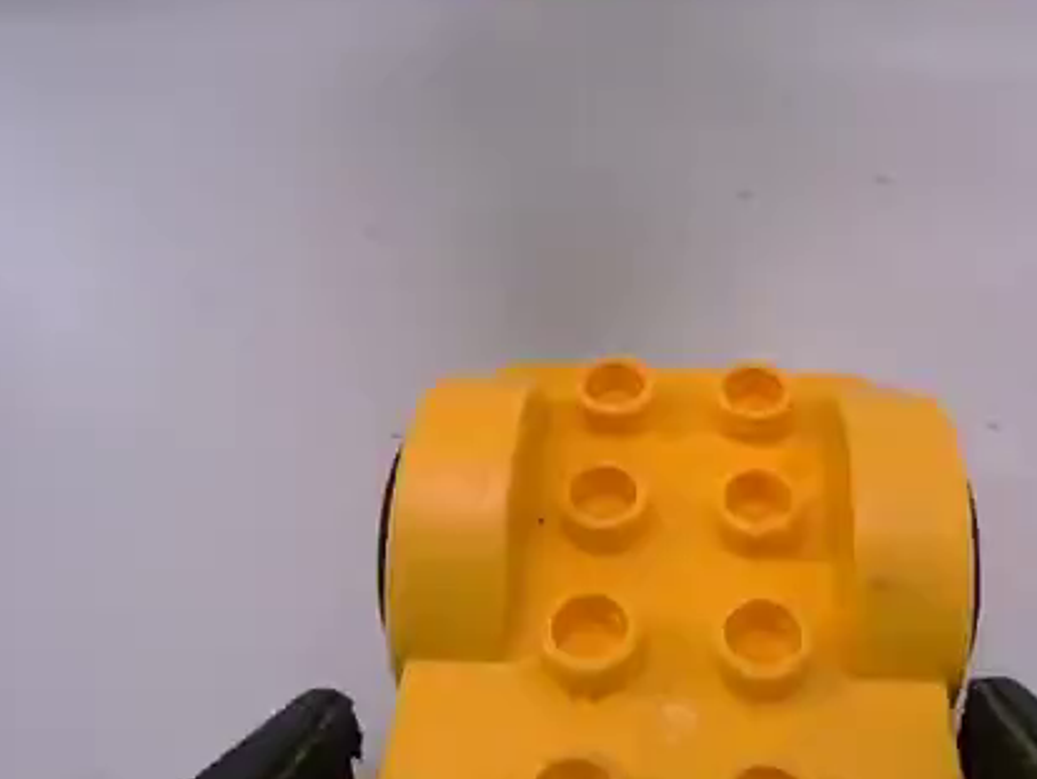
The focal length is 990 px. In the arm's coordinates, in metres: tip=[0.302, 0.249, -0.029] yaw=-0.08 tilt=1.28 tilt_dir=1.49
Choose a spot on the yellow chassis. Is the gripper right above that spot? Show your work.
Yellow chassis: at (680, 494)
Spot straight below the gripper: (666, 740)
Error right in the picture: about 0.001 m
Error up in the picture: about 0.021 m
Picture right, in the arm's axes = (cos(yaw), sin(yaw)) = (cos(-0.08), sin(-0.08)) = (0.997, -0.080)
Picture up, in the arm's axes = (-sin(yaw), cos(yaw)) = (0.080, 0.997)
Move = error right * picture right + error up * picture up = 0.001 * (0.997, -0.080) + 0.021 * (0.080, 0.997) = (0.003, 0.021) m
Target = tip + move = (0.302, 0.249) + (0.003, 0.021) = (0.305, 0.270) m
Length of the move = sqrt(0.003^2 + 0.021^2) = 0.021 m
Lined up (within 0.02 m)? 0.021 >= 0.02, so no
